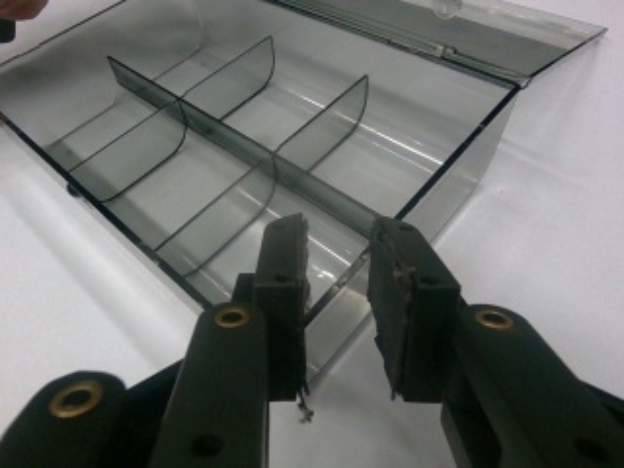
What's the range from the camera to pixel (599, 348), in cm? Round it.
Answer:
14 cm
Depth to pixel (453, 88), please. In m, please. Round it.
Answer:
0.16 m
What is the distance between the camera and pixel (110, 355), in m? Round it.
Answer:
0.15 m
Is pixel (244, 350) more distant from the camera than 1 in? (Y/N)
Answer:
Y
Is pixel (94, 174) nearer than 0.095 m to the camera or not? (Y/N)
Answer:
N
